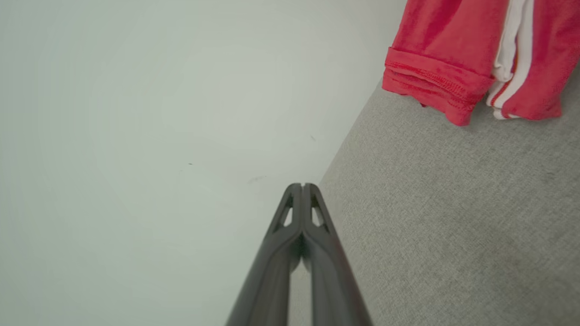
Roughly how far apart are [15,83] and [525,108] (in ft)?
2.108

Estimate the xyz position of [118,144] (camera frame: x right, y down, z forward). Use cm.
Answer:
(-29.4, -3.2, 47.4)

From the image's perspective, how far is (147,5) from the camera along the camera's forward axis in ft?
1.320

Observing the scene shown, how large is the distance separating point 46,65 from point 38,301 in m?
0.497

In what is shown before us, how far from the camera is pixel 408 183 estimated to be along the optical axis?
234 millimetres

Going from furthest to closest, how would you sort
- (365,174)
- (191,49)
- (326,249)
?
(191,49) > (365,174) > (326,249)

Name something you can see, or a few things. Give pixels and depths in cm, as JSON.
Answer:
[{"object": "garment", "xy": [464, 27], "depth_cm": 16.2}]

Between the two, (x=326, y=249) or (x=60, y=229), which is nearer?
(x=326, y=249)

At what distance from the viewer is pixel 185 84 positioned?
44.7 centimetres

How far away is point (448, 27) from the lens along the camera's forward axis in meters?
0.176

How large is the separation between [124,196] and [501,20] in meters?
0.580

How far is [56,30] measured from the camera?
0.406 metres

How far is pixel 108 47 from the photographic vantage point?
0.421m

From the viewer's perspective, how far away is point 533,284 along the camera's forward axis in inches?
4.80

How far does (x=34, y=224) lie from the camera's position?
1.697ft

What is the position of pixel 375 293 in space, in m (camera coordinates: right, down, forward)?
(0.071, 0.107, 0.221)

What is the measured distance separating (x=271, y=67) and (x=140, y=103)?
0.225 m

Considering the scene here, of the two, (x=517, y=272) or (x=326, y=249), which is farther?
(x=517, y=272)
